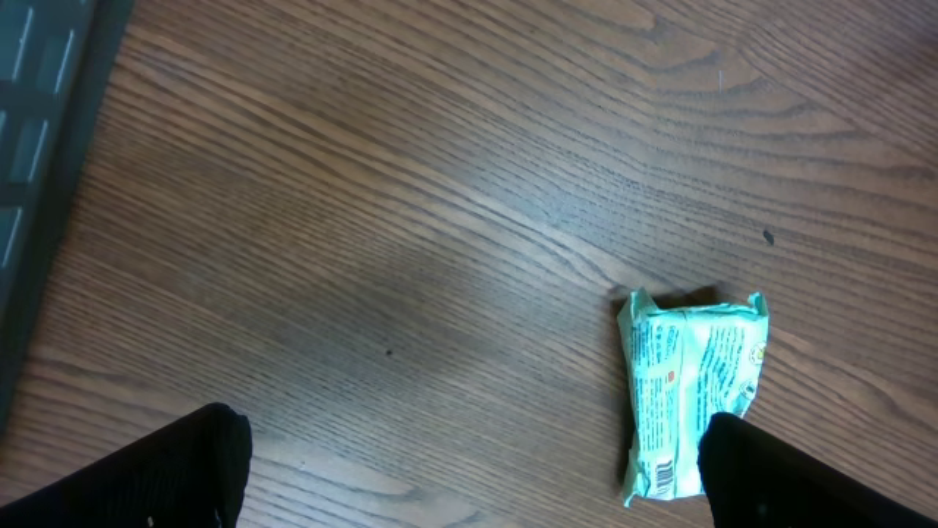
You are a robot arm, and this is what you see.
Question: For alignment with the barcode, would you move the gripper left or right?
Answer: right

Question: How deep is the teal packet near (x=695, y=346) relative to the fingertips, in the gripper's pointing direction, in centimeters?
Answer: approximately 12.6 centimetres

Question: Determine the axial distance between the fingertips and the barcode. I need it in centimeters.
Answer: approximately 10.7 centimetres

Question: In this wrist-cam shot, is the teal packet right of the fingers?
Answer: yep

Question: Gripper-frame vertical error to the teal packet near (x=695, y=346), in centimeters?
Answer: down: 6.9 centimetres

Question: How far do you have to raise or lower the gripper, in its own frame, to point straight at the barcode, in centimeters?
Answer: down: 13.5 centimetres

